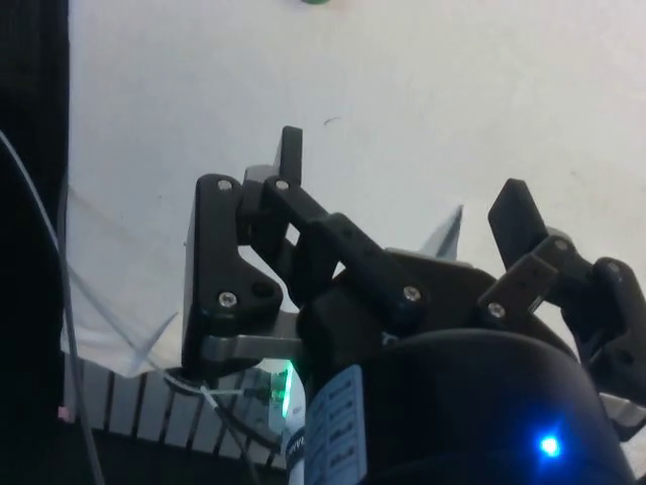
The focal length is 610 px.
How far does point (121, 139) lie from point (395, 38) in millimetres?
264

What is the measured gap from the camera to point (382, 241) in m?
0.63

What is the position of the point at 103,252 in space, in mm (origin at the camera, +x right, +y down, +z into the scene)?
(-236, -1, 658)

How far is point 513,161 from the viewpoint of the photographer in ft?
1.83

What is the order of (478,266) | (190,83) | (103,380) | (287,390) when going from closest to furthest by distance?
(190,83)
(478,266)
(287,390)
(103,380)

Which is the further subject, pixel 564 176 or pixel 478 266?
pixel 478 266

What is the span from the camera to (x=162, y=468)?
34.30 inches

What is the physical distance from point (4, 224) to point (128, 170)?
1.569 feet

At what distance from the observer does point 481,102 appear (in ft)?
1.72

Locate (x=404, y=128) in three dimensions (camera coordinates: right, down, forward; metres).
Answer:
(0.070, -0.110, 0.544)

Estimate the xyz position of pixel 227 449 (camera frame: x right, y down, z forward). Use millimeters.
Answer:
(-140, 282, 889)

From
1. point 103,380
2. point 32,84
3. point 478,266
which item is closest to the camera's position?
point 478,266

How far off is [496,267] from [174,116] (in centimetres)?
35.1

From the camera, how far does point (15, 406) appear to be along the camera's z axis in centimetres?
86.2

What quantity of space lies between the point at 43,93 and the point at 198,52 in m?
0.99

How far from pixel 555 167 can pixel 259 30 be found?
28.7 cm

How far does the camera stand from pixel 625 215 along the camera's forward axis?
58.9 centimetres

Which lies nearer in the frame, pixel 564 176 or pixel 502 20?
pixel 502 20

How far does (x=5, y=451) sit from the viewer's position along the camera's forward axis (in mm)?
839

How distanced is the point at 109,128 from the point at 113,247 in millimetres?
142

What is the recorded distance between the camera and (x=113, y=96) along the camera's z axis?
0.54 m

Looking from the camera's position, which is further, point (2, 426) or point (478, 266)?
point (2, 426)

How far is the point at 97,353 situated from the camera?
0.76 m
